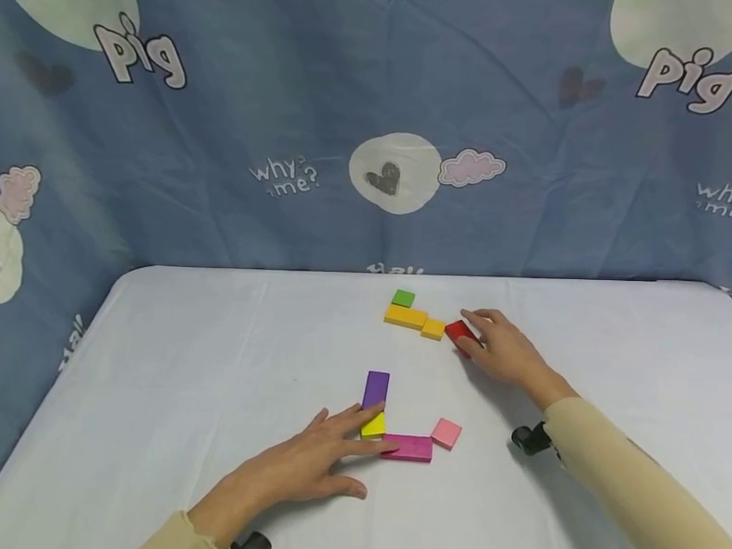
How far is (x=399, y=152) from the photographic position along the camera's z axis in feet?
1.858

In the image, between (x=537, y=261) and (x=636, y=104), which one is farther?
(x=537, y=261)

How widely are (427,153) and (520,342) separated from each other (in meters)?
0.292

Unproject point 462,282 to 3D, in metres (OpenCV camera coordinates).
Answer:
(0.160, 0.014, 0.729)

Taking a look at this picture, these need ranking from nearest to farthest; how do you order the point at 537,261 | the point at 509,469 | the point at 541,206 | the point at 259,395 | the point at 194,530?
1. the point at 194,530
2. the point at 509,469
3. the point at 259,395
4. the point at 541,206
5. the point at 537,261

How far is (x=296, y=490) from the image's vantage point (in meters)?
0.441

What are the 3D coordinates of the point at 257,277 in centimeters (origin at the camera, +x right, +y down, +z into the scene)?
(-17.0, 0.5, 73.4)

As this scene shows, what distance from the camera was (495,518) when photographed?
47.4cm

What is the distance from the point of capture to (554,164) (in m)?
0.596

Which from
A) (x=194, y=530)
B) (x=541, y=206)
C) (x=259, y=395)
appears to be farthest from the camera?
(x=541, y=206)

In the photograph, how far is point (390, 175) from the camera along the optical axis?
585 mm

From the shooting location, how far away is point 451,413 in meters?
0.555

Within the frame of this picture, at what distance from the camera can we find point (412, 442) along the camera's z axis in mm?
532

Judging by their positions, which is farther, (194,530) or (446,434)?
(446,434)

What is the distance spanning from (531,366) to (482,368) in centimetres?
7.8

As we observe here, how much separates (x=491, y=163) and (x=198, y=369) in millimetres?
496

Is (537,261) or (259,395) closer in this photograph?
(259,395)

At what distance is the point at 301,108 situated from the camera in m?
0.533

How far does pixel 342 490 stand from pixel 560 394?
0.266 metres

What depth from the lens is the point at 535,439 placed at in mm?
482

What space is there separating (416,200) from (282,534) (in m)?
0.475

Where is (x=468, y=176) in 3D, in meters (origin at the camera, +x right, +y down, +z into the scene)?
(0.142, -0.149, 0.607)

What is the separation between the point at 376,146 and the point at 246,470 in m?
0.422
